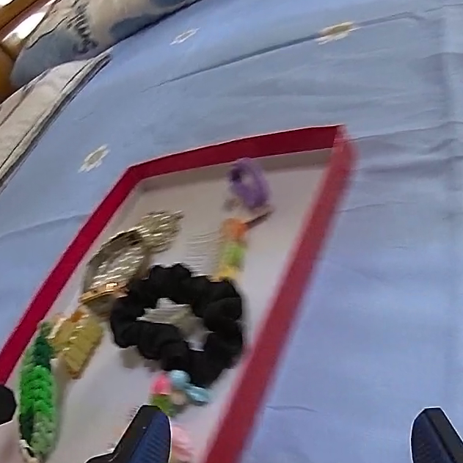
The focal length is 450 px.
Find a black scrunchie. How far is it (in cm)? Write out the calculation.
Position in the image: (213, 300)
Opposite edges: (160, 365), (201, 276)
Span in pixels = sqrt((201 - 160)^2 + (365 - 276)^2) = 98 px
Real span ≈ 5.1 cm
Distance = focal length * real span / span in pixels = 450 * 5.1 / 98 = 23.4 cm
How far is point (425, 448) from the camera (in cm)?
10.6
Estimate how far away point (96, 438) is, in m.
0.233
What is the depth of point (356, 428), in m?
0.181
